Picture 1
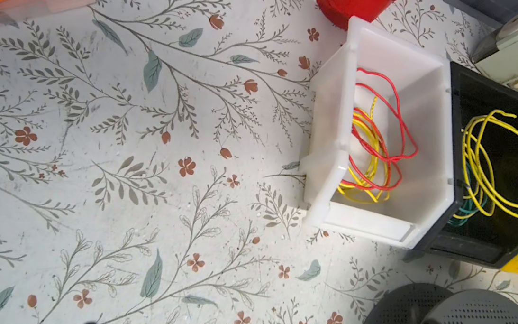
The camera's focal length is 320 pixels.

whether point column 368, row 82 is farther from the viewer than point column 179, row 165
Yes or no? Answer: yes
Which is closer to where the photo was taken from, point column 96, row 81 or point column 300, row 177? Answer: point column 96, row 81
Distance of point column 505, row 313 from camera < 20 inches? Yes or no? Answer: yes
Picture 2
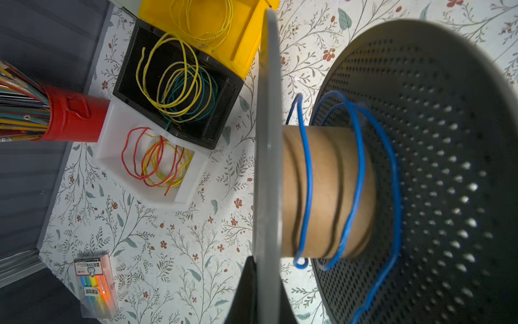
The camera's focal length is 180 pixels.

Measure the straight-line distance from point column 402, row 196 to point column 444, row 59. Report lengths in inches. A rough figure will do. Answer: 2 inches
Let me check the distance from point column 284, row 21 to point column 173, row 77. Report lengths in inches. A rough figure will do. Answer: 8 inches
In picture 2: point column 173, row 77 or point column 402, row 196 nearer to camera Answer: point column 402, row 196
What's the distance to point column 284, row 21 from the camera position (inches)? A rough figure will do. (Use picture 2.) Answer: 12 inches
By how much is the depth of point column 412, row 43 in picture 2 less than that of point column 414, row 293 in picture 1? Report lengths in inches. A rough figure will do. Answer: 11 inches
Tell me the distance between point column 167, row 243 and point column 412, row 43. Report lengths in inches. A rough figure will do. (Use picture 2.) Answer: 18 inches
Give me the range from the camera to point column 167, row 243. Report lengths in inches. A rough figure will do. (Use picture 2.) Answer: 15 inches
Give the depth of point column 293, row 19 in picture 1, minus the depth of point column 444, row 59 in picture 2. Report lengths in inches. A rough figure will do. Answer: 12 inches
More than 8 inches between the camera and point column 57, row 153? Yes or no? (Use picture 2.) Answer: yes
